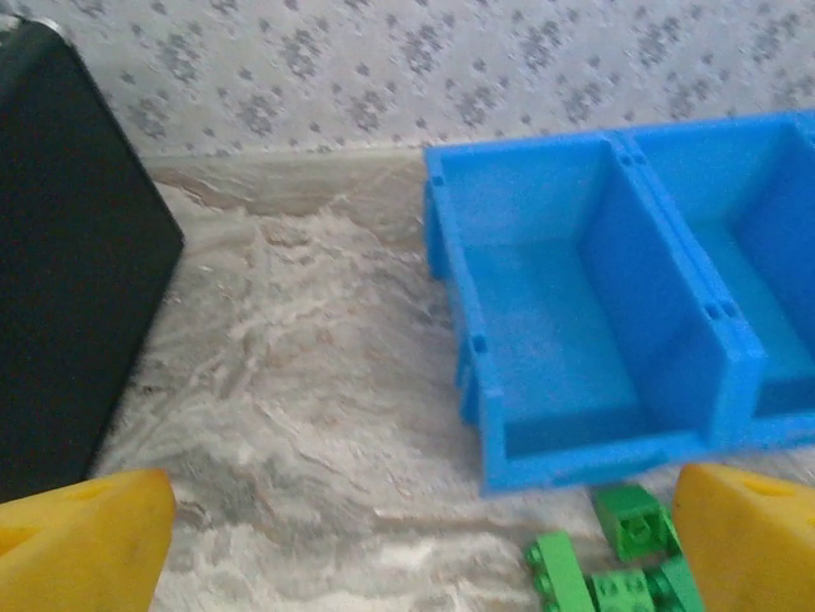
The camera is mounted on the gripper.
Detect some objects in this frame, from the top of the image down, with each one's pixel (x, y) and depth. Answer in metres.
- blue plastic bin: [744, 190], 0.452 m
- black box: [91, 247], 0.333 m
- blue plastic bin: [592, 347], 0.404 m
- green toy brick: [636, 524], 0.316 m
- green toy brick: [552, 559], 0.295 m

